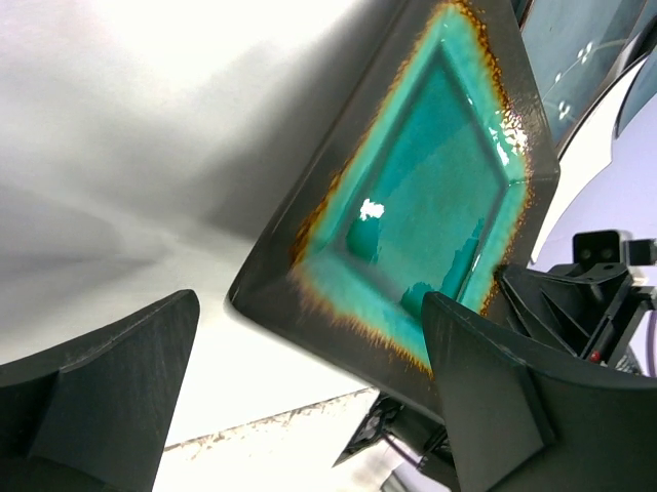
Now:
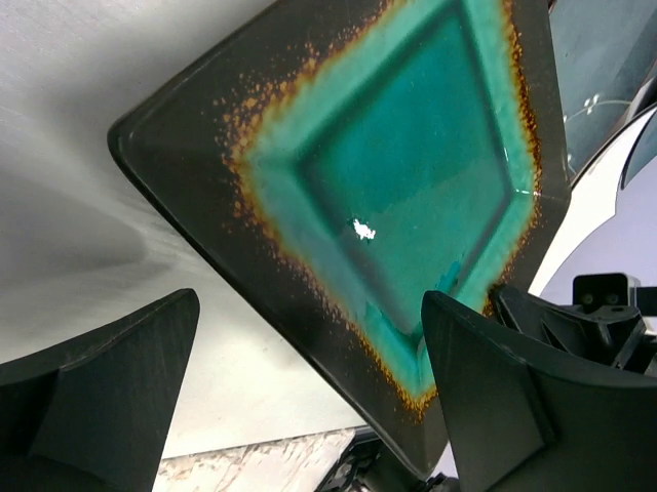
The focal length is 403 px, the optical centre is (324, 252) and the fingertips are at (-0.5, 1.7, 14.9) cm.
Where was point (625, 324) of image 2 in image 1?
[615, 280]
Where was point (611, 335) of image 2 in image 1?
[602, 292]
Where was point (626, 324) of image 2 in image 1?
[615, 280]
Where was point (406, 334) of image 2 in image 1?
[416, 315]
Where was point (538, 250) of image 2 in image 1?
[534, 226]
